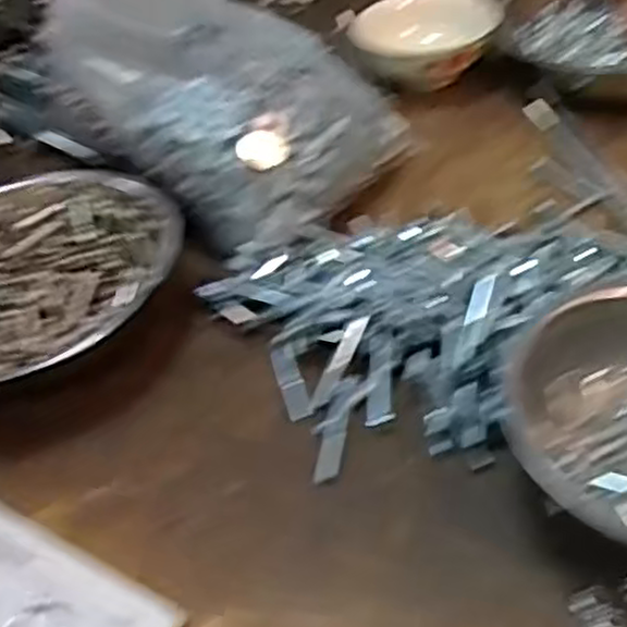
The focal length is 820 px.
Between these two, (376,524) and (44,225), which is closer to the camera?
(376,524)

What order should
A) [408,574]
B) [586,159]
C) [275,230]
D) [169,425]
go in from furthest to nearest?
[586,159], [275,230], [169,425], [408,574]

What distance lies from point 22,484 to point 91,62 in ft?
1.05

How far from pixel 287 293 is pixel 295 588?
21.8 cm

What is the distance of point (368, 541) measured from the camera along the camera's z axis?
0.47m

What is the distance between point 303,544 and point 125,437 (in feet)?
0.51

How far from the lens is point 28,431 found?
561mm

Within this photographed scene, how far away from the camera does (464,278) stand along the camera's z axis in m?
0.54

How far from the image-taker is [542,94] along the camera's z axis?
0.80m

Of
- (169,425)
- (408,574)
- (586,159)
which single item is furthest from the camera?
(586,159)

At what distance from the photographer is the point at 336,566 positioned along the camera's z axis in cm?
45.7

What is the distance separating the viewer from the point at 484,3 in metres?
0.83

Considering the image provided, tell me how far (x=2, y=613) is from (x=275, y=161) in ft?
1.16

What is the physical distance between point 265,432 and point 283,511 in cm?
6.1

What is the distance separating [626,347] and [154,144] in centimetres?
38.2

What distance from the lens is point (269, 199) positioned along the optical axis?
621mm

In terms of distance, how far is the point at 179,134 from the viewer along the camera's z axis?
2.065 ft

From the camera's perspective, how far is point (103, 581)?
460 mm

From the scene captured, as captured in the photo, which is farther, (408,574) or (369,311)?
(369,311)

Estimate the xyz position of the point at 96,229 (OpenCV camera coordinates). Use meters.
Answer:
(-0.169, -0.066, 0.643)

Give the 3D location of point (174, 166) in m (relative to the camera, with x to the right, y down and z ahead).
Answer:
(-0.109, -0.116, 0.641)

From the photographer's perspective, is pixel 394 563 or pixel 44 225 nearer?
pixel 394 563

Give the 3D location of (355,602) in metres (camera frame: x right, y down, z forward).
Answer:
(0.023, 0.154, 0.441)
